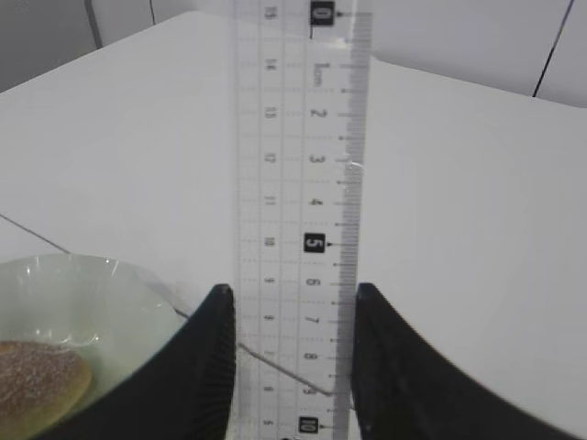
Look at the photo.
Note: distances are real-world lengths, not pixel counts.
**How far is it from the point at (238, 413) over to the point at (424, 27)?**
0.742 metres.

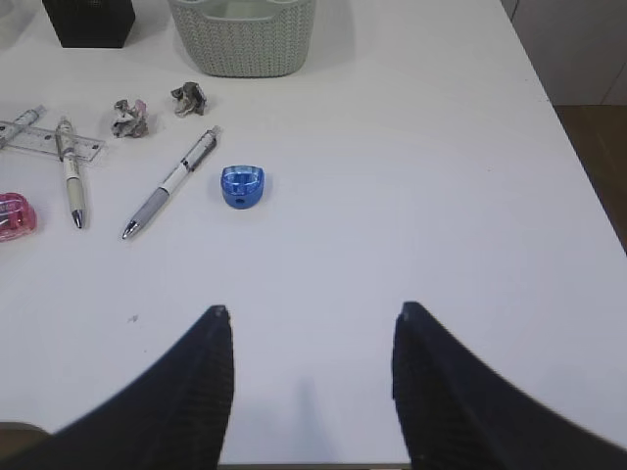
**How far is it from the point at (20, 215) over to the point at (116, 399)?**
0.386 metres.

